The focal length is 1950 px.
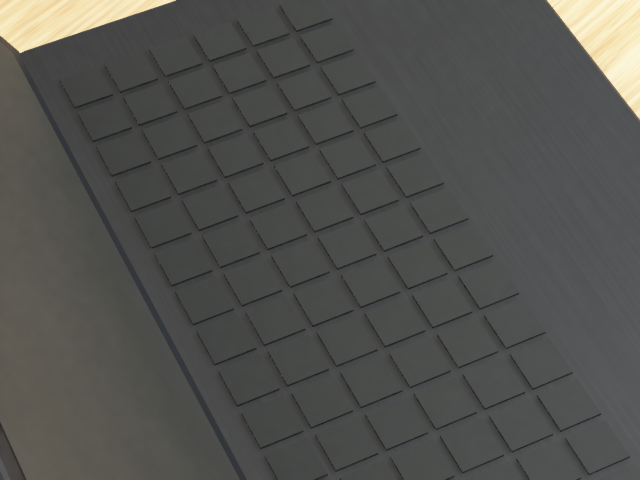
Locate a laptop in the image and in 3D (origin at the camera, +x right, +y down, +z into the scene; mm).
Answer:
(318, 247), at (-1, 3, 714)

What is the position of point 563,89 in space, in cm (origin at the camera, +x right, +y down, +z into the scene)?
(9.5, -5.9, 76.2)

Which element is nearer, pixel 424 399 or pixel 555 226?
pixel 424 399

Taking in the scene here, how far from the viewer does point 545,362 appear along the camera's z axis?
682mm

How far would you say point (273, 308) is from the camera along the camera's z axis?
695 millimetres

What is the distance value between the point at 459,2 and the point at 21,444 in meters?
0.367

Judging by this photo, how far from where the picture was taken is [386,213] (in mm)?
722

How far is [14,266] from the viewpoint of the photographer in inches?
22.62

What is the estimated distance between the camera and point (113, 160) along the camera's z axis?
737 mm

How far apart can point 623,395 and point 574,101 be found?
13.7 cm

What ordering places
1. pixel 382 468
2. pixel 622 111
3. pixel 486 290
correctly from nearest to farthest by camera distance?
pixel 382 468
pixel 486 290
pixel 622 111

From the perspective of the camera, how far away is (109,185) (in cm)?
73.1

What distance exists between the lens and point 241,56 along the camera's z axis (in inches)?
30.34

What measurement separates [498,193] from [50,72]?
183mm

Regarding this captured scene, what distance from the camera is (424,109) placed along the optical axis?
75.5 cm

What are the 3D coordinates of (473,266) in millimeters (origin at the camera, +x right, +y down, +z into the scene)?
(56, 10, 709)

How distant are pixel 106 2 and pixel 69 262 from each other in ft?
0.670

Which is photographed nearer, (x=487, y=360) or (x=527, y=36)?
(x=487, y=360)
